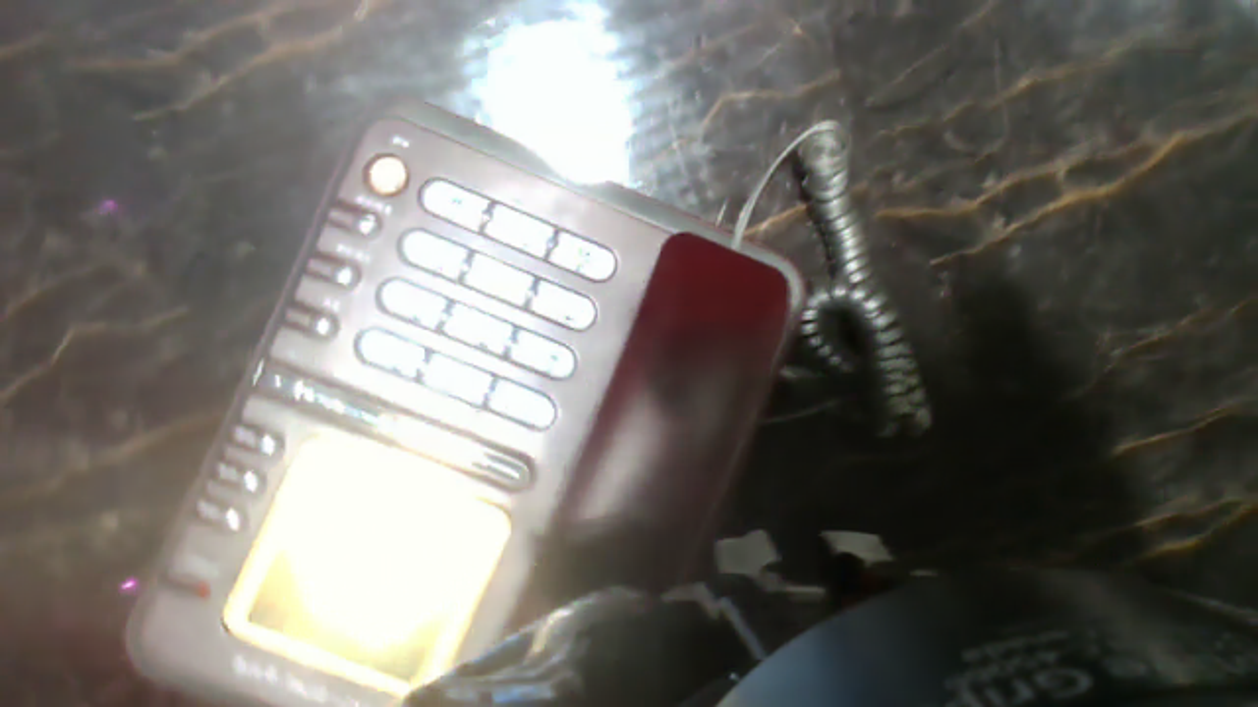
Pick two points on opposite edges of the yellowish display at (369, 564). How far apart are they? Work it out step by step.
Actual size ≈ 7.3 cm
Edges: (266, 519), (472, 610)
Apparent size = sqrt((472 - 266)^2 + (610 - 519)^2) = 225 px
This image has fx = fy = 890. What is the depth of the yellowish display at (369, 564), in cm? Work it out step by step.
Depth = focal length * actual size / apparent size = 890 * 7.3 / 225 = 28.9 cm
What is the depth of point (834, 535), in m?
0.357
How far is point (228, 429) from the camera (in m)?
0.291
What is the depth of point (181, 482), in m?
0.344
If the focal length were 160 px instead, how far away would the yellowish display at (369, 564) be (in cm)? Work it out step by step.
Depth = focal length * actual size / apparent size = 160 * 7.3 / 225 = 5.2 cm
